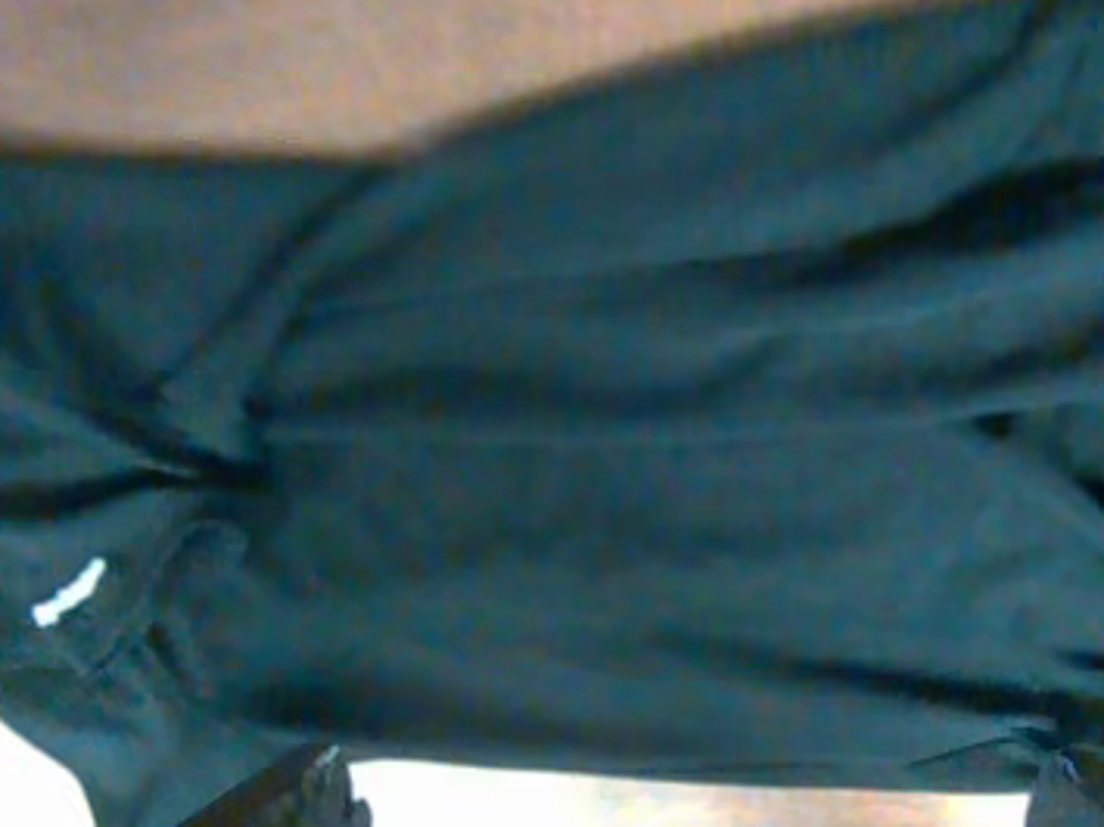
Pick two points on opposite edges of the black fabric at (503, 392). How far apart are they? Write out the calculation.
True span ~ 26.1 cm
Edges: (470, 131), (552, 766)
Apparent span = sqrt((552 - 470)**2 + (766 - 131)**2) = 640 px
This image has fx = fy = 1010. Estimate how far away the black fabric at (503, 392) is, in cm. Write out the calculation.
Distance from the camera = focal length * true span / apparent span = 1010 * 26.1 / 640 = 41.2 cm
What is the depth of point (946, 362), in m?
0.339
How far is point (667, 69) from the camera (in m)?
0.355
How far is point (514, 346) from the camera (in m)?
0.386
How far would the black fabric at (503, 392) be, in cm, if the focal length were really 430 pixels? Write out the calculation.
Distance from the camera = focal length * true span / apparent span = 430 * 26.1 / 640 = 17.5 cm
